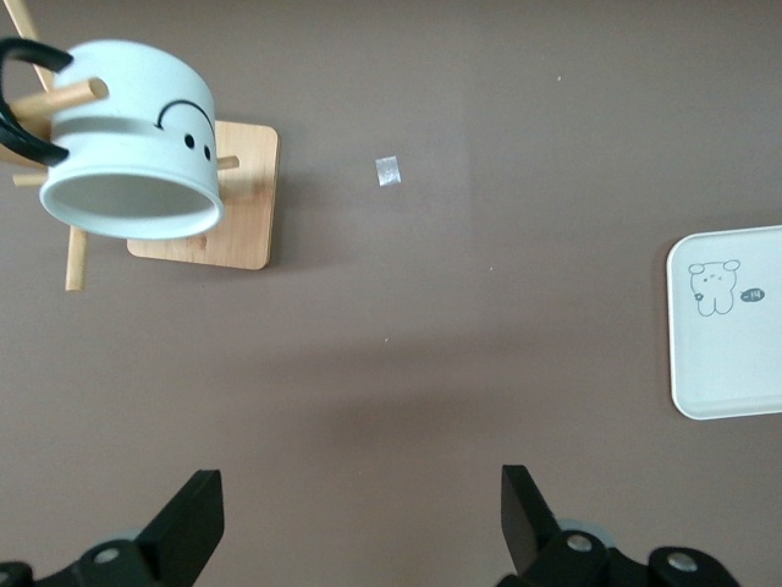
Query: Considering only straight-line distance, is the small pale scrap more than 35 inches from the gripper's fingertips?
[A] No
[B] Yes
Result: A
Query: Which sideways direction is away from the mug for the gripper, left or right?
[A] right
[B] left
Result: A
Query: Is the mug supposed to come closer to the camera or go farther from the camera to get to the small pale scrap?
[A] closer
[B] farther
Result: B
